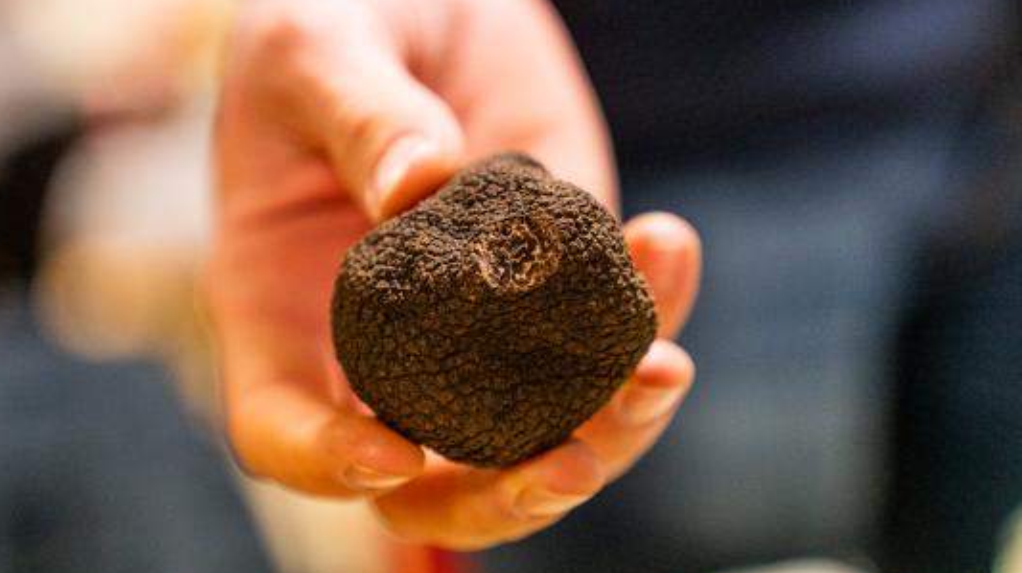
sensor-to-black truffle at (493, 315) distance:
13.8 inches
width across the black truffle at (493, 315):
2.3 inches
